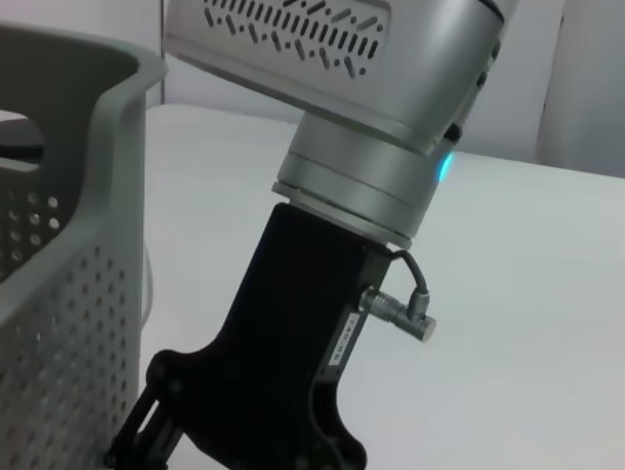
From this vantage point, how far off is point (355, 192)? Tell me briefly. Answer: The depth at point (355, 192) is 266 millimeters.
farther from camera: point (410, 396) or point (368, 298)? Answer in a sentence. Answer: Of point (410, 396) and point (368, 298), the one farther from the camera is point (410, 396).
which one is more distant point (136, 455) or point (310, 208)
Answer in a sentence. Answer: Comparing point (136, 455) with point (310, 208), the object at greater depth is point (136, 455).
Looking at this photo, what's the depth of point (324, 175)? Tell me briefly. Answer: The depth at point (324, 175) is 269 millimeters.
